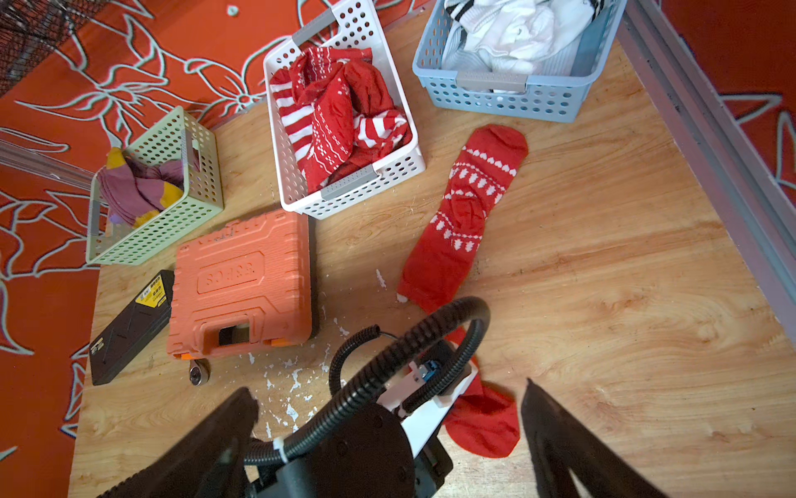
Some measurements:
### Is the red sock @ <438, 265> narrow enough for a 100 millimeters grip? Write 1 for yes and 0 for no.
1

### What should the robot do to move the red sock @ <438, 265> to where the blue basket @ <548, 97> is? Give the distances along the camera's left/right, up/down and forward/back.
Right: 122 millimeters; up: 186 millimeters; back: 43 millimeters.

